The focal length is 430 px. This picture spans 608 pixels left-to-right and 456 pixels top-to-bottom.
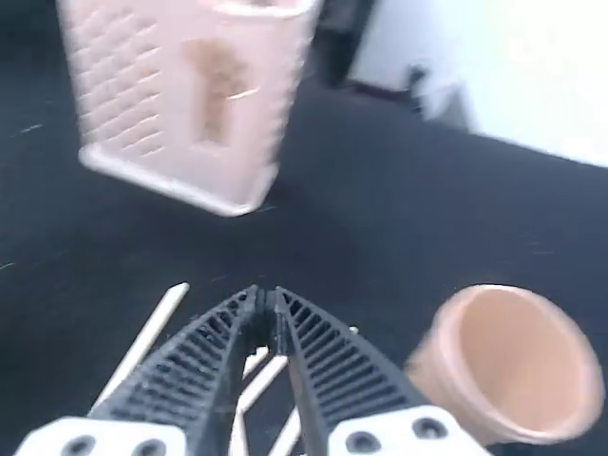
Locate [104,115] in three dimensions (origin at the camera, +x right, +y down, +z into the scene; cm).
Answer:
(-14.9, -8.0, 30.6)

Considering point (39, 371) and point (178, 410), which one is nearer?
point (178, 410)

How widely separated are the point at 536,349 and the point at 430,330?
0.255 ft

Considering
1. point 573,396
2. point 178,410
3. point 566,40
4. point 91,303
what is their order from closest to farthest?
point 178,410, point 573,396, point 91,303, point 566,40

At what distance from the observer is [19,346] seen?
0.239m

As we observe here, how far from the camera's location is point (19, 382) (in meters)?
0.229

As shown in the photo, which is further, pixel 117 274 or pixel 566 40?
pixel 566 40

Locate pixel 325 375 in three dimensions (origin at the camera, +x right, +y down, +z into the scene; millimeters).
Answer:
(3, 31, 90)

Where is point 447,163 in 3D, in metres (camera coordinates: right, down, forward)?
(0.133, -0.063, 0.422)

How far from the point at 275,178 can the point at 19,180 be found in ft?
0.597

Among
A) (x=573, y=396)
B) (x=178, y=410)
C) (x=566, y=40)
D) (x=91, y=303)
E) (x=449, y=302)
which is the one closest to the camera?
(x=178, y=410)

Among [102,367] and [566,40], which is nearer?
[102,367]

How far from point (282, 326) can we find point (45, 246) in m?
0.230

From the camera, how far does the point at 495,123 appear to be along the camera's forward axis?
1090mm

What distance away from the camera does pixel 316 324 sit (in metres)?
0.110

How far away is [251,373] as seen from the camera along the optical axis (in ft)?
0.853

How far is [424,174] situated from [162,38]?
0.826 feet

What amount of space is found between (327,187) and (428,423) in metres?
0.294

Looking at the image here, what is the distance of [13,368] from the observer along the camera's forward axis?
23.2 centimetres

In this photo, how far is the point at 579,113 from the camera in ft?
3.141

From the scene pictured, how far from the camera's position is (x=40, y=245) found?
27.4cm

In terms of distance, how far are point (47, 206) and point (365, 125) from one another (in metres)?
0.282

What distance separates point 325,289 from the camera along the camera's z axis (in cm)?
30.5
